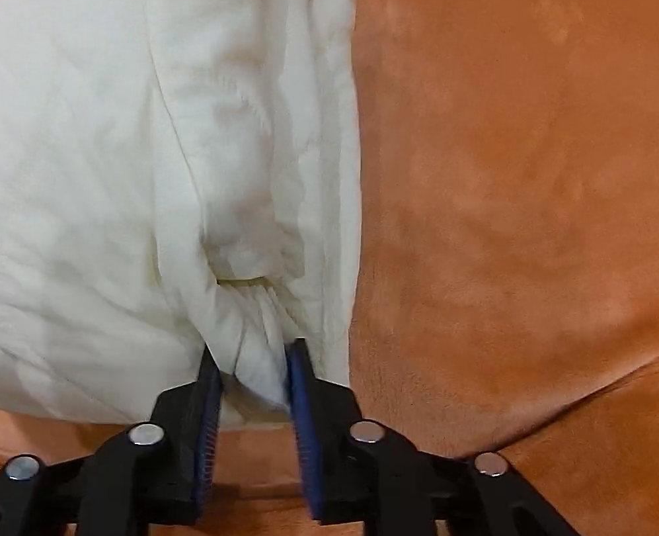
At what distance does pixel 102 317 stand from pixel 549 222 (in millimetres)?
206

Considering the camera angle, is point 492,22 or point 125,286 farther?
point 492,22

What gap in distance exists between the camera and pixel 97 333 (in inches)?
4.55

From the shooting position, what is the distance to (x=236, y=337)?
0.110m

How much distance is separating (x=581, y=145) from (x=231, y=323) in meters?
0.222

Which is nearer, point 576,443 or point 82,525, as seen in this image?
point 82,525

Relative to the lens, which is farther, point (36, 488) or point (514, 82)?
point (514, 82)

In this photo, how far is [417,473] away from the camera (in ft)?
0.228

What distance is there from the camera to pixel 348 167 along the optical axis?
16.2 centimetres

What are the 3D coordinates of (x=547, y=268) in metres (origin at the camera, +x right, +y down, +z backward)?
(0.109, 0.001, -0.184)

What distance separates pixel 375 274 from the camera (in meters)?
0.189

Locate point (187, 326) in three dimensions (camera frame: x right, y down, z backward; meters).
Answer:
(-0.042, 0.018, -0.117)

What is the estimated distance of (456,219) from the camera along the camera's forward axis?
19.6cm

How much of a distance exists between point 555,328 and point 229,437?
0.164 metres

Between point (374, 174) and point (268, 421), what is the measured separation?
0.439ft

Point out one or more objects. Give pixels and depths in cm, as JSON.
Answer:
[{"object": "orange blanket", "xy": [548, 140], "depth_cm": 20.8}, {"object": "folded jacket", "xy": [66, 180], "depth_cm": 11.3}]

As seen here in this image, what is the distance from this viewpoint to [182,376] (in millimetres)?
119

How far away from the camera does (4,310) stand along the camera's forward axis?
4.44 inches
